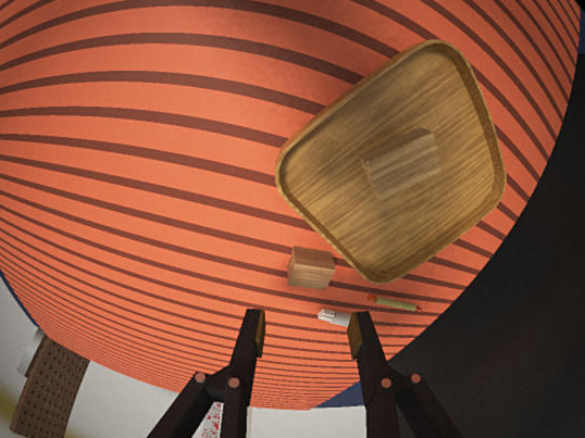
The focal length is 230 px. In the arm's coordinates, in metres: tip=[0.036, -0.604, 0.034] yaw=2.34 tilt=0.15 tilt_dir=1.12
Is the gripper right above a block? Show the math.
Block: pixel (310, 267)
Where the gripper would land: (300, 237)
Gap right in the image ≈ 0.007 m
Gap up in the image ≈ -0.013 m
Image right, in the arm's axes = (cos(yaw), sin(yaw)) = (cos(2.34), sin(2.34)) = (-0.696, 0.718)
Image up, in the arm's axes = (-sin(yaw), cos(yaw)) = (-0.718, -0.696)
Move = gap right × image right + gap up × image up = 0.007 × (-0.696, 0.718) + (-0.013) × (-0.718, -0.696) = (0.004, 0.014) m
Target = tip + move = (0.036, -0.604) + (0.004, 0.014) = (0.040, -0.590) m
Length of the move = √(0.004² + 0.014²) = 0.015 m
Lined up (within 0.02 m)? 0.015 < 0.02, so yes
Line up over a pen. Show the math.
Pen: pixel (391, 302)
Where the gripper would land: (300, 237)
Gap right in the image ≈ 0.110 m
Gap up in the image ≈ -0.087 m
Image right, in the arm's axes = (cos(yaw), sin(yaw)) = (cos(2.34), sin(2.34)) = (-0.696, 0.718)
Image up, in the arm's axes = (-sin(yaw), cos(yaw)) = (-0.718, -0.696)
Move = gap right × image right + gap up × image up = 0.110 × (-0.696, 0.718) + (-0.087) × (-0.718, -0.696) = (-0.014, 0.140) m
Target = tip + move = (0.036, -0.604) + (-0.014, 0.140) = (0.022, -0.464) m
Length of the move = √((-0.014)² + 0.140²) = 0.141 m
Lined up already (within 0.02 m)? 0.141 ≥ 0.02, so no
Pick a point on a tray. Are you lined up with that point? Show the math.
Tray: pixel (375, 121)
Where the gripper would land: (300, 237)
Gap right in the image ≈ 0.048 m
Gap up in the image ≈ 0.100 m
Image right, in the arm's axes = (cos(yaw), sin(yaw)) = (cos(2.34), sin(2.34)) = (-0.696, 0.718)
Image up, in the arm's axes = (-sin(yaw), cos(yaw)) = (-0.718, -0.696)
Move = gap right × image right + gap up × image up = 0.048 × (-0.696, 0.718) + 0.100 × (-0.718, -0.696) = (-0.105, -0.035) m
Target = tip + move = (0.036, -0.604) + (-0.105, -0.035) = (-0.069, -0.639) m
Length of the move = √((-0.105)² + (-0.035)²) = 0.111 m
Lined up (within 0.02 m)? 0.111 ≥ 0.02, so no
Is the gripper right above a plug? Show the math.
Plug: pixel (335, 316)
Where the gripper would land: (300, 237)
Gap right in the image ≈ 0.044 m
Gap up in the image ≈ -0.101 m
Image right, in the arm's axes = (cos(yaw), sin(yaw)) = (cos(2.34), sin(2.34)) = (-0.696, 0.718)
Image up, in the arm's axes = (-sin(yaw), cos(yaw)) = (-0.718, -0.696)
Move = gap right × image right + gap up × image up = 0.044 × (-0.696, 0.718) + (-0.101) × (-0.718, -0.696) = (0.042, 0.102) m
Target = tip + move = (0.036, -0.604) + (0.042, 0.102) = (0.078, -0.502) m
Length of the move = √(0.042² + 0.102²) = 0.110 m
Lined up (within 0.02 m)? 0.110 ≥ 0.02, so no
